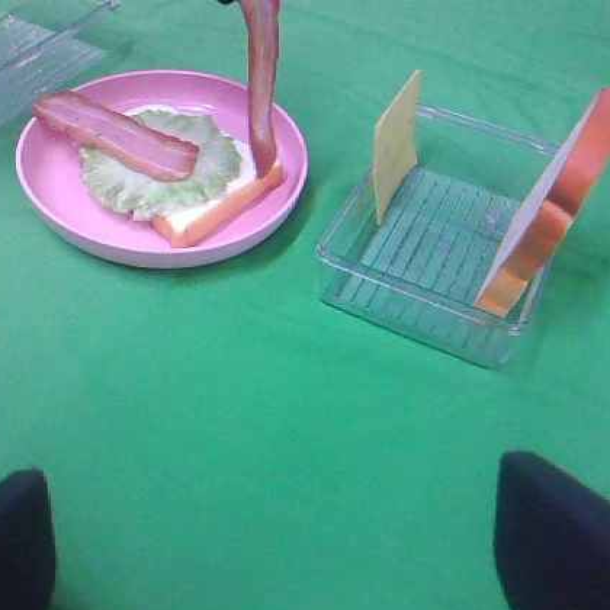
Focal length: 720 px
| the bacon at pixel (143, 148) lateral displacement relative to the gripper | left 7.7 centimeters |
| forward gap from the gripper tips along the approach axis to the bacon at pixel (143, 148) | 42.3 centimeters |
